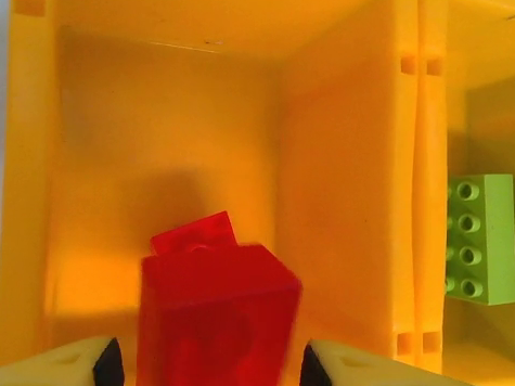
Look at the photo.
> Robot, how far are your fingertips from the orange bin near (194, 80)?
132mm.
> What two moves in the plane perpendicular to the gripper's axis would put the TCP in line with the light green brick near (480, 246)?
Right 132mm and down 38mm.
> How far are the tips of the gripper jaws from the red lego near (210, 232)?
72mm.
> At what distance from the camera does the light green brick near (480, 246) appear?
207mm.
